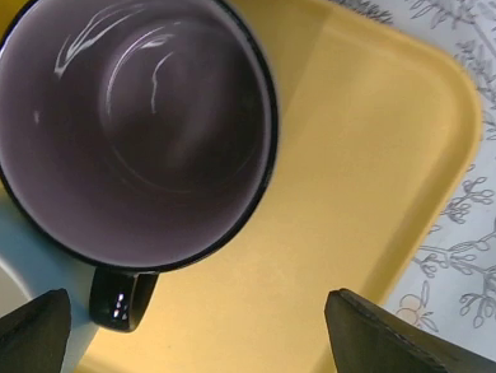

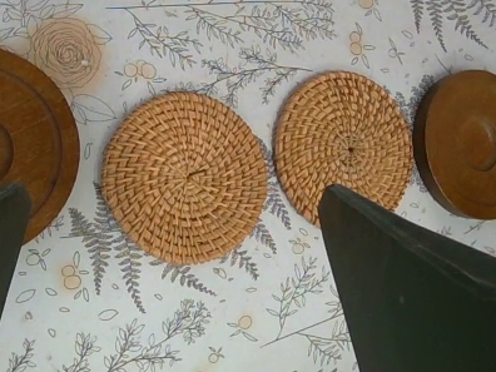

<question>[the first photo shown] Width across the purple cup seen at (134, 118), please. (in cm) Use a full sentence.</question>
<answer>The purple cup seen at (134, 118) measures 8.6 cm across.</answer>
